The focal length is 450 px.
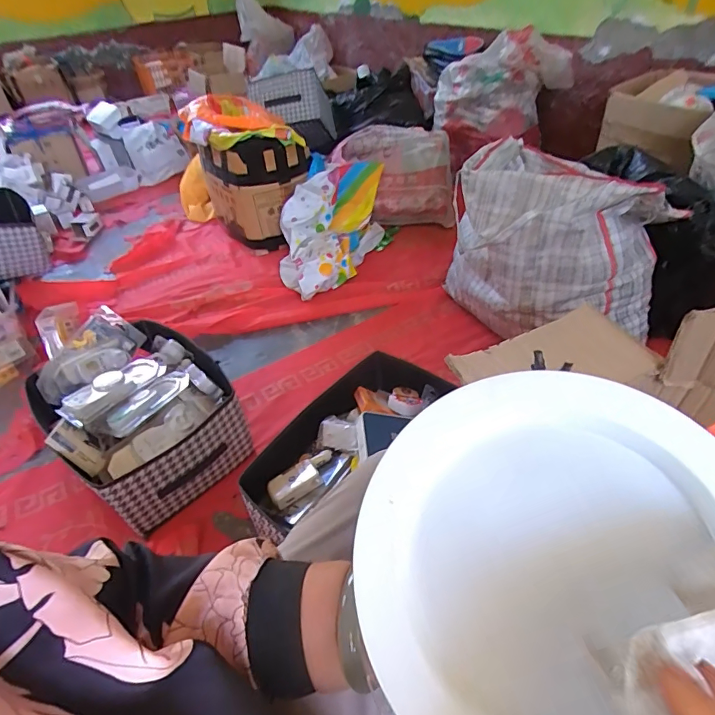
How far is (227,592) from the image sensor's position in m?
0.29

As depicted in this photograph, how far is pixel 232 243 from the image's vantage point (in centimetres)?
186.1

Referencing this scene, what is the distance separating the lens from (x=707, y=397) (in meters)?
0.69

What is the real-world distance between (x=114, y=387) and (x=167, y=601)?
762 millimetres

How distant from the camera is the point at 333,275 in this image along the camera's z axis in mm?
1431

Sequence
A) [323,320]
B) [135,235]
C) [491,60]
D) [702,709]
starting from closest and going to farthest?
[702,709], [323,320], [491,60], [135,235]

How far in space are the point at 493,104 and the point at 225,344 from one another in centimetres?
136.0

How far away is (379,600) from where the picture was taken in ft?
0.69

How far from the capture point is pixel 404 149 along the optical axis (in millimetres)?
1741

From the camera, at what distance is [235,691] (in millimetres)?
231

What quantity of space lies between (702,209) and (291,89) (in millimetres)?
1411

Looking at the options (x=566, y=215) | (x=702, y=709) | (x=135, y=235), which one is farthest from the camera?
(x=135, y=235)

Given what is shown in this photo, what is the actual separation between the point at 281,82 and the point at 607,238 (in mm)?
1387

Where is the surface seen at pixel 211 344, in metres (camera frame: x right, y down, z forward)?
(-0.439, -0.039, 1.369)

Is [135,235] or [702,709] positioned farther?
[135,235]

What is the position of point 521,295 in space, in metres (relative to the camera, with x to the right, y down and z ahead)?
(0.372, -0.140, 1.032)

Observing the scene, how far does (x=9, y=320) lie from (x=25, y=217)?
476 millimetres

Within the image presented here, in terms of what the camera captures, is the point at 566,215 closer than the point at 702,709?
No

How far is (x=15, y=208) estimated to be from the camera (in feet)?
5.46

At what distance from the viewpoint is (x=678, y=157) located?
141.3 centimetres

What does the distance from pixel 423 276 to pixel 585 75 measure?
4.147ft

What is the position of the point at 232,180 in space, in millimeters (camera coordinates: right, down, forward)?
(-446, -630, 1618)

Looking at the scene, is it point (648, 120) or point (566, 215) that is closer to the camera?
point (566, 215)
